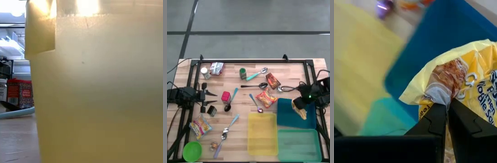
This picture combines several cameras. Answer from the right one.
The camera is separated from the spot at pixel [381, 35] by 33.2 cm.
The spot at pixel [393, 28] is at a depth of 31.2 cm.
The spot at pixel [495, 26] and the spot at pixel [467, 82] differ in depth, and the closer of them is the spot at pixel [467, 82].
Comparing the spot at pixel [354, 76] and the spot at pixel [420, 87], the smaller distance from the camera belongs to the spot at pixel [420, 87].
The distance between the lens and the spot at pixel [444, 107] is 9.0 cm.
